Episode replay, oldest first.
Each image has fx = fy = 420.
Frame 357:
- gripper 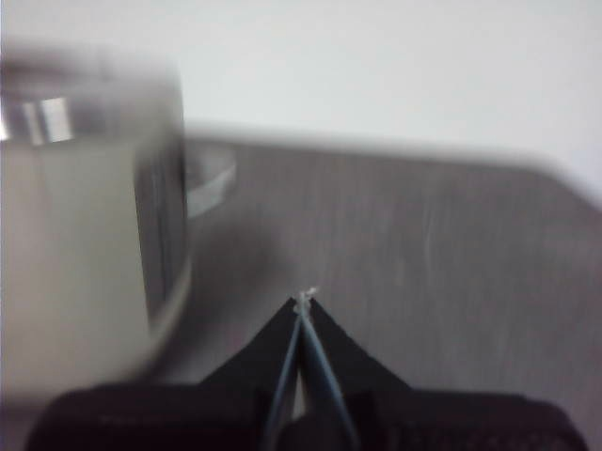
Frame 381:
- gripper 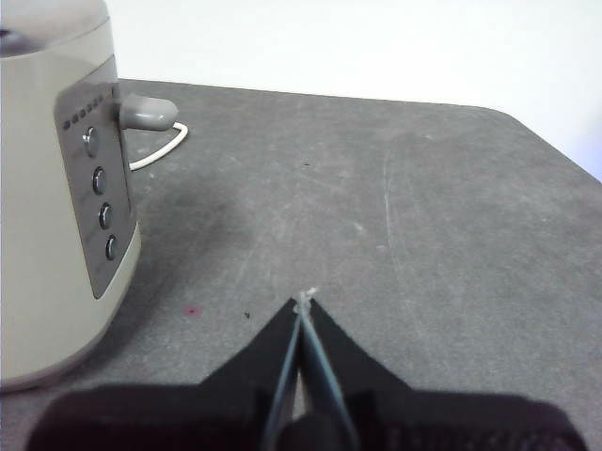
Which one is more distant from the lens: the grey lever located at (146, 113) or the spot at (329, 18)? spot at (329, 18)
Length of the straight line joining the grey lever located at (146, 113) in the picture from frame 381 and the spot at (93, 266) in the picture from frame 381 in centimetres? 8.9
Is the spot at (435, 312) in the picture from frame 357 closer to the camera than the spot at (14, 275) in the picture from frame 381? no
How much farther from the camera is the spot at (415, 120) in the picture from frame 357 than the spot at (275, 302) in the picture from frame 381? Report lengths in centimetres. 44.7
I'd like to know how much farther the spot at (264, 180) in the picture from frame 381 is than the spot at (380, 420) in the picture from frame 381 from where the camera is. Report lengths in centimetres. 40.9
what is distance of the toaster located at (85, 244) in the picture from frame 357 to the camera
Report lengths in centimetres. 19.1
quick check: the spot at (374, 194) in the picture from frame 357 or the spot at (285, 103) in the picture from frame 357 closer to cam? spot at (374, 194) in the picture from frame 357
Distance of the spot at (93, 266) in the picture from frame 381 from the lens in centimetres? 22.3
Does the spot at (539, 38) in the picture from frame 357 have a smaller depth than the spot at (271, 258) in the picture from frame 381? no
